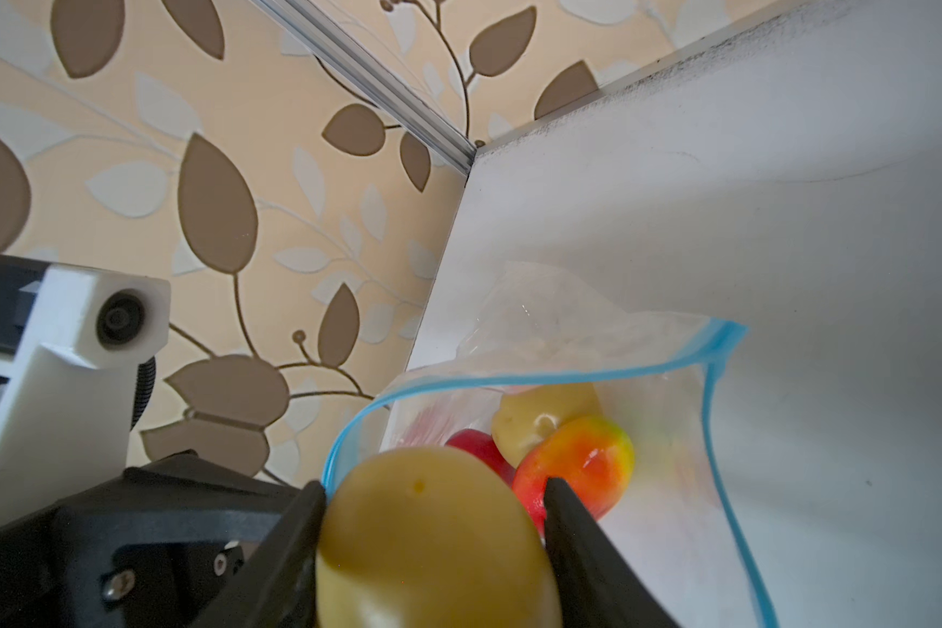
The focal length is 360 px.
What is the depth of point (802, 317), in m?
0.20
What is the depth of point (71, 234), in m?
0.36
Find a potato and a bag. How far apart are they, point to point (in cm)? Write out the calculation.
Potato: pixel (431, 554), depth ≈ 6.8 cm
Bag: pixel (698, 577), depth ≈ 19.9 cm
Difference across the image ≈ 17.4 cm
Depth difference = 19.9 - 6.8 = 13.1 cm
Straight-line distance = √(difference across the image² + depth difference²) = √(17.4² + 13.1²) = 21.8 cm
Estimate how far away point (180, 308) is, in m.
0.42
